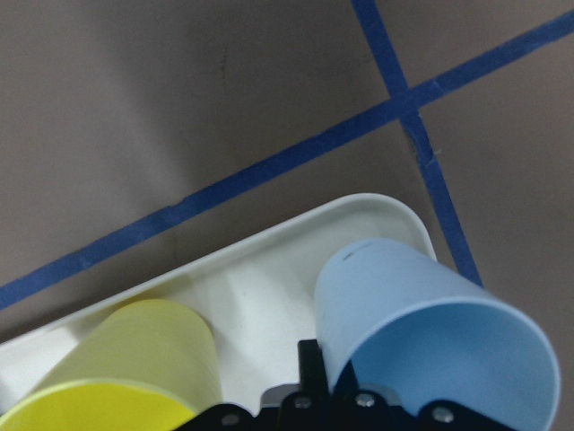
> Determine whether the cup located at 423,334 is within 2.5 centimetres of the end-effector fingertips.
No.
